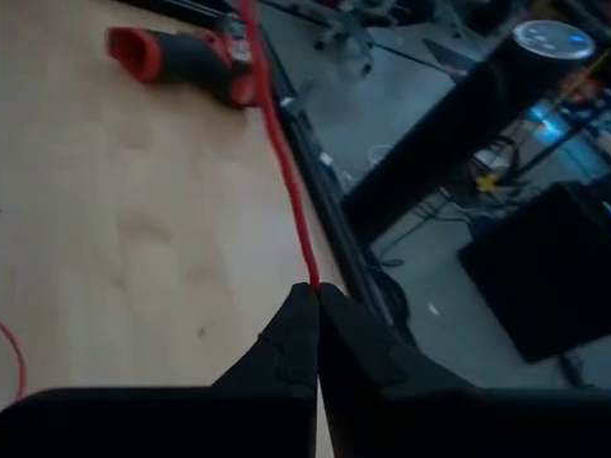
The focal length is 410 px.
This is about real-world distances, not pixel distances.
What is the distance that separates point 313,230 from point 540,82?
0.57 metres

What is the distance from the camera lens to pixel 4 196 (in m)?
0.28

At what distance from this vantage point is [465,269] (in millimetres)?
2086

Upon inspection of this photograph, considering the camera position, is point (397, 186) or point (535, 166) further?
point (535, 166)

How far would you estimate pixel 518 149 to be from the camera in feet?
7.75

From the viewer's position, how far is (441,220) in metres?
2.25

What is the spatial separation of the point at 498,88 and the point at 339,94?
182.3cm

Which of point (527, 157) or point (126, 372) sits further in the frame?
point (527, 157)

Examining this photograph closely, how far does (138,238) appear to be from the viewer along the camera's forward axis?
1.058 feet

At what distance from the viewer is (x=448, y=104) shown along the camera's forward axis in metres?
0.86

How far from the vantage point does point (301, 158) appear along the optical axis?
0.49 m

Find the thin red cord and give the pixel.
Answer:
(295,202)

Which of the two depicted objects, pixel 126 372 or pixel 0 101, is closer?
pixel 126 372

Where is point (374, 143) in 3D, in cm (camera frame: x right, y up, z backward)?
(39.2, 49.1, -239.7)

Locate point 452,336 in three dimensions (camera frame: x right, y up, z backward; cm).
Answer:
(60.5, -44.6, -174.9)

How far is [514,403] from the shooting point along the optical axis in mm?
35

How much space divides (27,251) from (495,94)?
794mm

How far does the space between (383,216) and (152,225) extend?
76.0 cm
